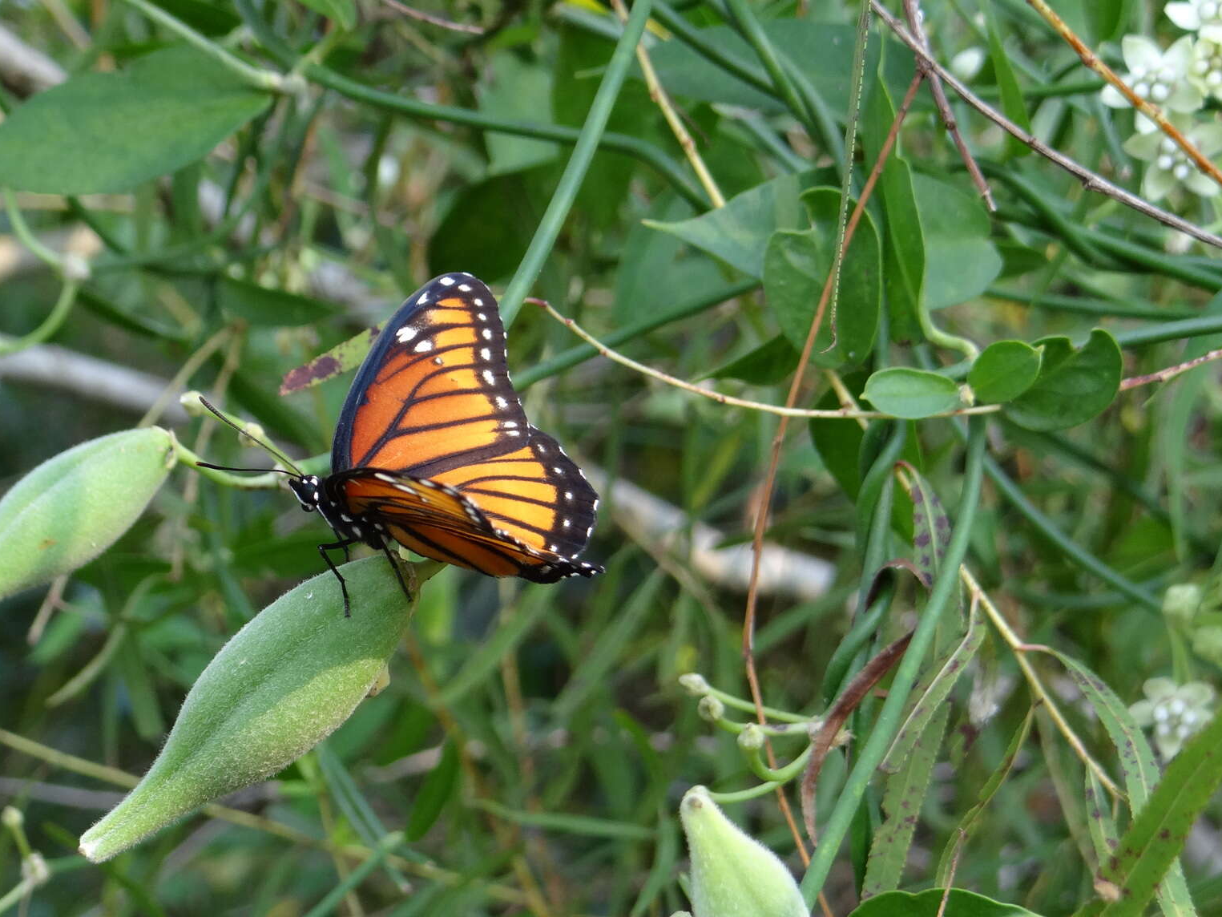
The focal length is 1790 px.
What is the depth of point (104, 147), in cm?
33.5
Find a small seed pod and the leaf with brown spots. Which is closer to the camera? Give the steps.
Small seed pod: pixel (266, 700), depth ≈ 25.1 cm
Leaf with brown spots: pixel (329, 363), depth ≈ 28.9 cm
Depths: 25.1 < 28.9
Closer: small seed pod
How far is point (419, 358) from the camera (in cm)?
30.1
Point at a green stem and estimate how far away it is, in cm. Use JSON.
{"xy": [902, 673], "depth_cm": 25.0}
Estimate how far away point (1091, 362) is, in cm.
27.6
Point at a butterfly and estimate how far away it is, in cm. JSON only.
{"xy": [448, 450], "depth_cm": 30.2}
